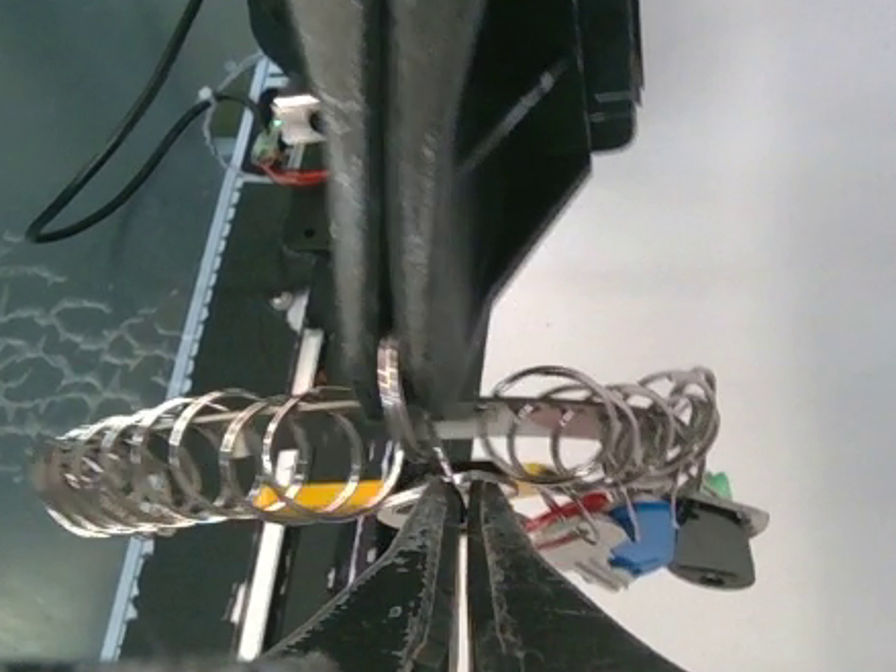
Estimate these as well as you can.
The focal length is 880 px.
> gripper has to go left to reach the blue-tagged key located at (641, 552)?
nope
